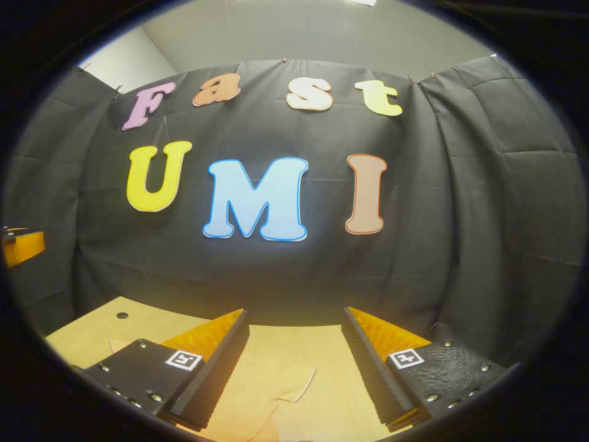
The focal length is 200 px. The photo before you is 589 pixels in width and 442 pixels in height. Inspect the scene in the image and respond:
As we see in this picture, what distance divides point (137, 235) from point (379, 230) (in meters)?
0.998

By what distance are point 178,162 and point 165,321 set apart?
727 mm

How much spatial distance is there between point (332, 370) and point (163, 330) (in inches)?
22.78

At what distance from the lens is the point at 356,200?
2.326ft

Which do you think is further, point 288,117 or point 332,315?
point 288,117

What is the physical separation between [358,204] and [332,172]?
17.4 centimetres

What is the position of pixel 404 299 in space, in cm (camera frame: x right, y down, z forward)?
(44.4, 35.9, 64.7)

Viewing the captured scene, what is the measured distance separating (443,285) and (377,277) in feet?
1.022

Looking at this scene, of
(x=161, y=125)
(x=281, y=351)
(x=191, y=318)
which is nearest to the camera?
(x=281, y=351)

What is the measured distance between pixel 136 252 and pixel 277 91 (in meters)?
1.121

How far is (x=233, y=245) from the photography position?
669 mm

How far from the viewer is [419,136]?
0.772 meters

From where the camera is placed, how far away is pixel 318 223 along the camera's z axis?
0.693 meters

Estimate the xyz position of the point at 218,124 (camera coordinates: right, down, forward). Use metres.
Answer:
(-0.347, -0.505, 0.754)

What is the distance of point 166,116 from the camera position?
723 mm

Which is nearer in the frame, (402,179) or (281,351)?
(281,351)

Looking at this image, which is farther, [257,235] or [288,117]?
[288,117]

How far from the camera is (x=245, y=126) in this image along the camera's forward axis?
765mm

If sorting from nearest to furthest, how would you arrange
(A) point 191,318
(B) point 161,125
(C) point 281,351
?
(C) point 281,351 < (A) point 191,318 < (B) point 161,125

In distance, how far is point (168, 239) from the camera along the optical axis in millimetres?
660

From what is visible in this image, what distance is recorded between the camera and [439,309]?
559 mm

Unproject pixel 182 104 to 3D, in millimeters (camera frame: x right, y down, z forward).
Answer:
(-599, -712, 747)

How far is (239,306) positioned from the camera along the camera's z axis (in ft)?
2.131
